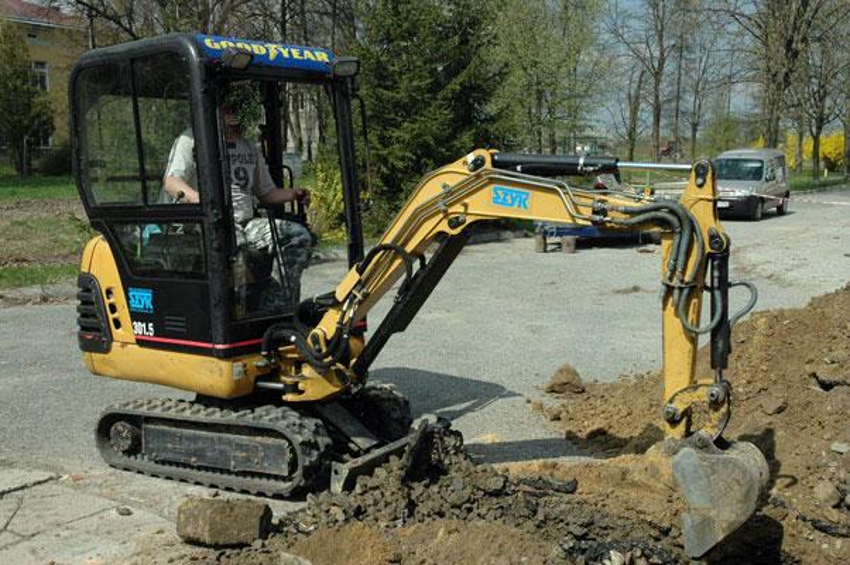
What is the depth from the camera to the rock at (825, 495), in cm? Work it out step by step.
Opposite edges: (813, 495), (842, 495)
True size across the line of sight ≈ 16.0 cm
Apparent size = 842 - 813 = 29 px
Focal length ≈ 920 px
Depth = focal length × true size / apparent size = 920 × 16.0 / 29 = 507.6 cm
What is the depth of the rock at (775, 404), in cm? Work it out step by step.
Opposite edges: (760, 405), (787, 405)
True size across the line of sight ≈ 18.8 cm
Apparent size = 787 - 760 = 27 px
Depth = focal length × true size / apparent size = 920 × 18.8 / 27 = 640.6 cm
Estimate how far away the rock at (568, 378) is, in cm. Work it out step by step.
Opposite edges: (545, 386), (586, 386)
True size across the line of sight ≈ 36.0 cm
Apparent size = 586 - 545 = 41 px
Depth = focal length × true size / apparent size = 920 × 36.0 / 41 = 807.8 cm
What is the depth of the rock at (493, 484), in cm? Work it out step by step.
Opposite edges: (476, 484), (506, 484)
True size across the line of sight ≈ 16.4 cm
Apparent size = 506 - 476 = 30 px
Depth = focal length × true size / apparent size = 920 × 16.4 / 30 = 502.9 cm
